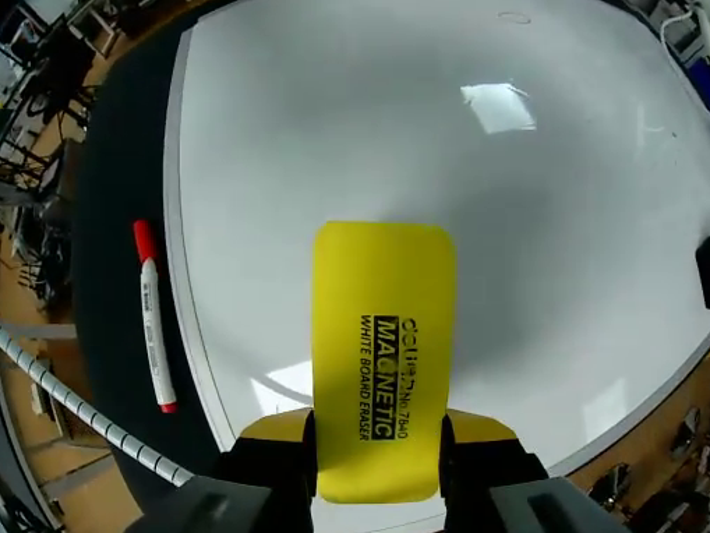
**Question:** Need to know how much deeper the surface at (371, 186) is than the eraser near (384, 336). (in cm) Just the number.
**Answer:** 9.7

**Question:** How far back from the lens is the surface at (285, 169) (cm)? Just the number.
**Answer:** 19.1

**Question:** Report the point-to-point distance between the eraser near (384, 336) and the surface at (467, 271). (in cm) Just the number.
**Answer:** 10.4

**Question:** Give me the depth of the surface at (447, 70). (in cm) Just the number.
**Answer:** 19.7

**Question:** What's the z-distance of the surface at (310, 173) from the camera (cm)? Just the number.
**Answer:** 18.8

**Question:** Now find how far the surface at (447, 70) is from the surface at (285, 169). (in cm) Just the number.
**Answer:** 15.6

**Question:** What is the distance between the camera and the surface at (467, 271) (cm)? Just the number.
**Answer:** 17.0

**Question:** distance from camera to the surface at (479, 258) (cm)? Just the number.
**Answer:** 17.1

